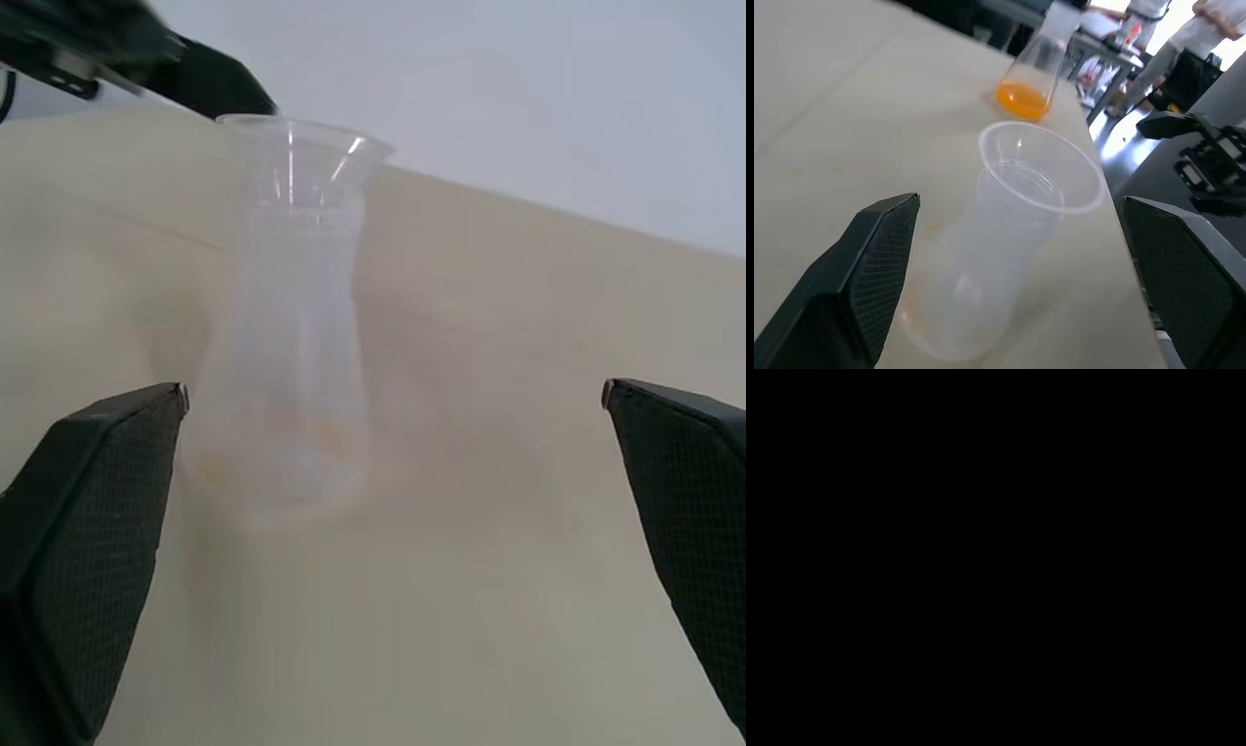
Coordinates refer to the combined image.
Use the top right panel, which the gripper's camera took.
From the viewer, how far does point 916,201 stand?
100 millimetres

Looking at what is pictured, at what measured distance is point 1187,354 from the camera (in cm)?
6.9

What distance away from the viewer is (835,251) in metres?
0.063

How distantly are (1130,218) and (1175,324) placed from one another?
0.035 m

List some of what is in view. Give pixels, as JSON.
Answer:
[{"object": "shallow orange pool", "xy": [1021, 97]}, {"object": "bottle", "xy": [976, 285]}]

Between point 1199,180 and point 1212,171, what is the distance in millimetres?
12

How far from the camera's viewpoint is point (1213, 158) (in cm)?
25.2

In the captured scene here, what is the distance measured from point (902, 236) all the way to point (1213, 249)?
0.076 meters

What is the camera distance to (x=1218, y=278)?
6.1 centimetres

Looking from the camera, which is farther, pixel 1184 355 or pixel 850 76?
pixel 850 76

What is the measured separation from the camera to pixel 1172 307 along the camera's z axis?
7.4 centimetres

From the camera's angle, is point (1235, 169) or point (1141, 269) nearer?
point (1141, 269)

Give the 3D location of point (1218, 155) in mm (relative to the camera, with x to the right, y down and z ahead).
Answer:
(183, -25, 249)

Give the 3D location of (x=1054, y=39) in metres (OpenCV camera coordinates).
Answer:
(0.074, -0.196, 0.404)

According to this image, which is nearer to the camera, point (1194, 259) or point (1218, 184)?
point (1194, 259)

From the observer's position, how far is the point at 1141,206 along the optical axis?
0.093m

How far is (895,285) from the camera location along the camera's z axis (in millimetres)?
77
